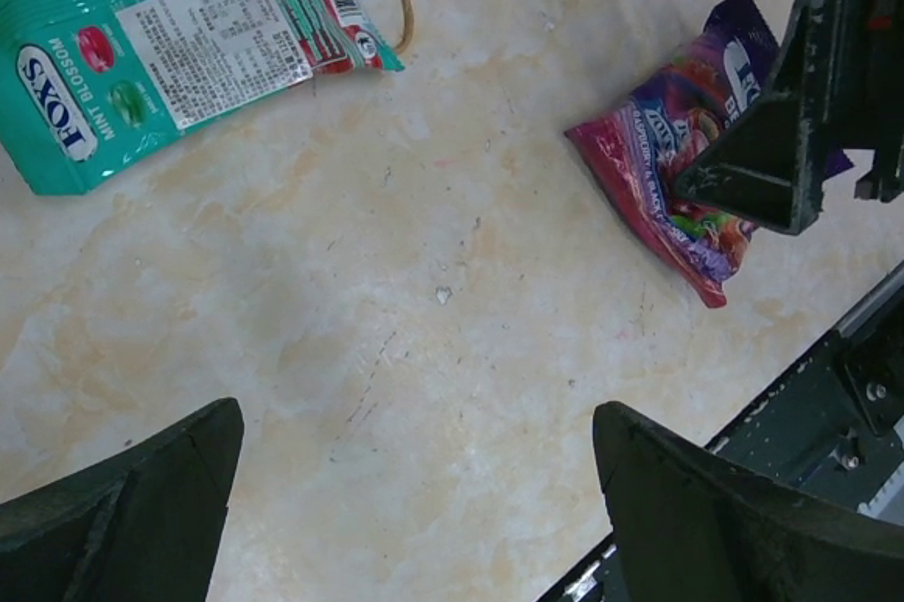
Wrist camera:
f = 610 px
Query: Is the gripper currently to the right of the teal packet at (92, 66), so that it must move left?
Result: yep
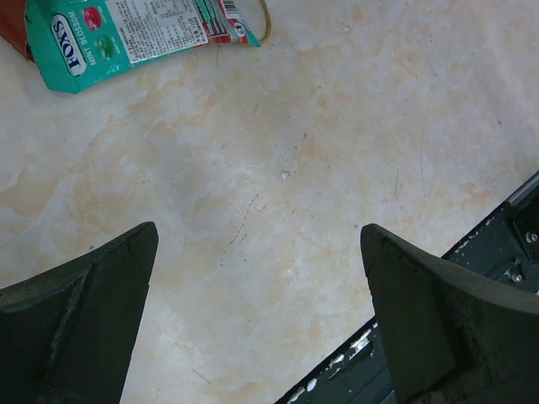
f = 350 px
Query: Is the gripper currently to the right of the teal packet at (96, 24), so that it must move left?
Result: yep
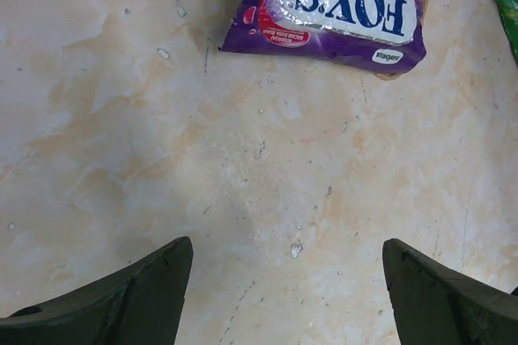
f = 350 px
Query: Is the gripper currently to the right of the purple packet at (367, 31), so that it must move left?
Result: nope
